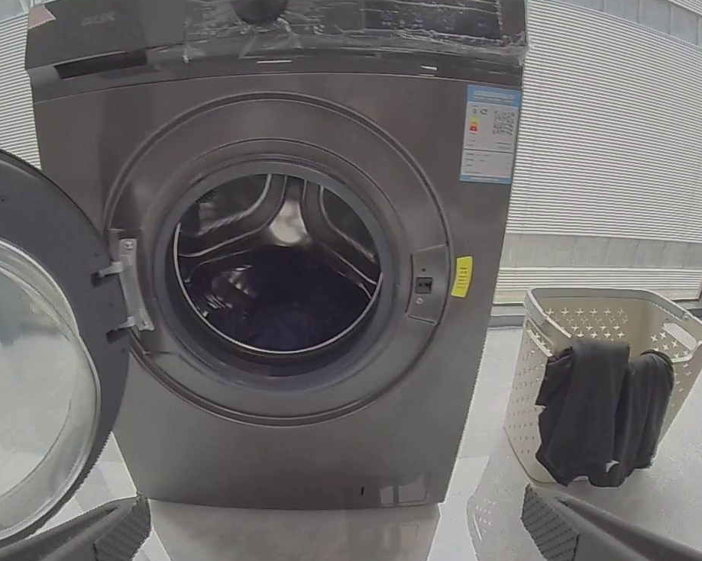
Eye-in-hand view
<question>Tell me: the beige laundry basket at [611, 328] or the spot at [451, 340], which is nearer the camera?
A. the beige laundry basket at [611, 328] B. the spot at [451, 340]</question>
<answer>B.</answer>
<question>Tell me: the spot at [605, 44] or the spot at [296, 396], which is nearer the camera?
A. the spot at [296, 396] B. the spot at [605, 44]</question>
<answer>A.</answer>
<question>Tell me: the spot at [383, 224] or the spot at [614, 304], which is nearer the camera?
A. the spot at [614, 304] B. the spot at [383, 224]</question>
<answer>B.</answer>
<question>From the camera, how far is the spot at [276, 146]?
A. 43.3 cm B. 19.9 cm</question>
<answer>A.</answer>
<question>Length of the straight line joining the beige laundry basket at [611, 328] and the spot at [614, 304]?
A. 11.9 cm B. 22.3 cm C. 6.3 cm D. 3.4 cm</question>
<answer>C.</answer>
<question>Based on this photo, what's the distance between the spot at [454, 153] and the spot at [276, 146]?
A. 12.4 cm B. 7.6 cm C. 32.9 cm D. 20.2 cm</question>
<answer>D.</answer>
